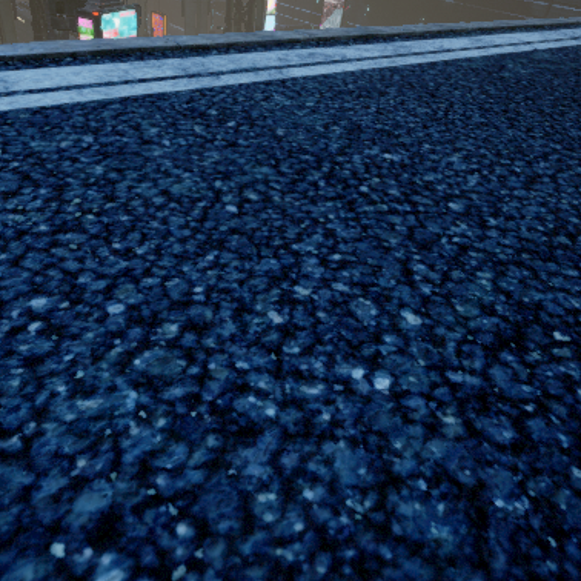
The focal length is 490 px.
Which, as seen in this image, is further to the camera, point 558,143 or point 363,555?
point 558,143

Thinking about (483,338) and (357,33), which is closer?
(483,338)

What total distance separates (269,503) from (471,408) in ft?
1.62

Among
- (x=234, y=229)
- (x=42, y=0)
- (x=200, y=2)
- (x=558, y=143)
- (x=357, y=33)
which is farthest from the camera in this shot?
(x=200, y=2)

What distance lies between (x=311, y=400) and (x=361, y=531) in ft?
0.89

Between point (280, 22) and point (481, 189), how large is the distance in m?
54.4

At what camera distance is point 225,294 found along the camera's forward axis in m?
1.26

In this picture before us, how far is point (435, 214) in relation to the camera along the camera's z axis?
1780 millimetres

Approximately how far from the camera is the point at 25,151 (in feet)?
5.79

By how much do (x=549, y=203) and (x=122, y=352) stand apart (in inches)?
67.6

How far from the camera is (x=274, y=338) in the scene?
1157 mm

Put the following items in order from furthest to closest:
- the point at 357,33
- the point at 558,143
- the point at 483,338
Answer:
the point at 357,33
the point at 558,143
the point at 483,338

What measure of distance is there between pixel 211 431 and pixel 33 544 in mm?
336

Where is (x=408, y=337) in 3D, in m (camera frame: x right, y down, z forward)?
(0.28, 0.11, 1.23)

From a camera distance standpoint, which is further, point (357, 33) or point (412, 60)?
point (357, 33)

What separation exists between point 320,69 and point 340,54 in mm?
571

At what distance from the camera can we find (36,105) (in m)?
2.15

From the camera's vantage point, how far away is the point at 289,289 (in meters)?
1.32

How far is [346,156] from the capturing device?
2113mm

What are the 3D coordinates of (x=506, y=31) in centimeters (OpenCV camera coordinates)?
(246, -298, 577)

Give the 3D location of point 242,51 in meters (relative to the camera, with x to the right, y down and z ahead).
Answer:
(-0.36, -1.76, 3.55)

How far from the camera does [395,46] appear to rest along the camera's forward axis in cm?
418

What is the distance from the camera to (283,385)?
3.45 ft
